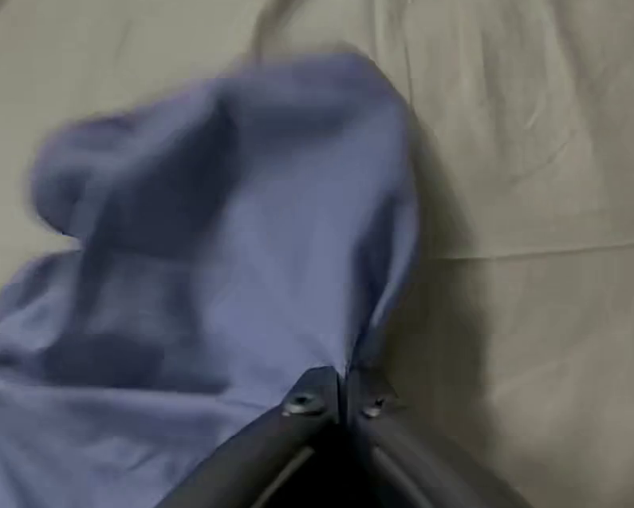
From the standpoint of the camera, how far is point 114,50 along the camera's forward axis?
8.78 inches

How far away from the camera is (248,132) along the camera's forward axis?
15.9 cm

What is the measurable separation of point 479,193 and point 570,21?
4.92 inches

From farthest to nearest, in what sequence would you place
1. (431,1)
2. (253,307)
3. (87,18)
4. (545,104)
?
(87,18)
(431,1)
(545,104)
(253,307)

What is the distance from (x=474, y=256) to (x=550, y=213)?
0.121 ft

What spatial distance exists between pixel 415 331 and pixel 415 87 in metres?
0.107

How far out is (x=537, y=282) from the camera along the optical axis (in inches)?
6.07

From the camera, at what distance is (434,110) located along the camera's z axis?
184 mm

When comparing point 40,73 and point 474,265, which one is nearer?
point 474,265

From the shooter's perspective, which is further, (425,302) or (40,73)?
(40,73)

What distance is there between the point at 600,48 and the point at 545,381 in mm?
170

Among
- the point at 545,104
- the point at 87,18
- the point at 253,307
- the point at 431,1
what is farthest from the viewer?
the point at 87,18

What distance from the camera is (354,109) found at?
15.5 cm

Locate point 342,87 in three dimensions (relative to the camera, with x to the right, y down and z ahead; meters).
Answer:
(0.009, -0.062, 0.160)

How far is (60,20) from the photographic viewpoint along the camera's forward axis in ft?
0.799

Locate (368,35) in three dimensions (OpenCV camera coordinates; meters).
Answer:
(0.025, -0.107, 0.203)

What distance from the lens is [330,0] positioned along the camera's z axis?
216mm

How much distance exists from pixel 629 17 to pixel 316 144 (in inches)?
8.07

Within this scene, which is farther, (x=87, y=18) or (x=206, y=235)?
(x=87, y=18)

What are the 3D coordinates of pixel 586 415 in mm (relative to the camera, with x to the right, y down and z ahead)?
(92, 60, 135)

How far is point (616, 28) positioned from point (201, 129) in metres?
0.224

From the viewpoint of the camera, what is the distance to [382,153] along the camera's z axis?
0.146 meters

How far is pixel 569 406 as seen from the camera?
13.7 cm
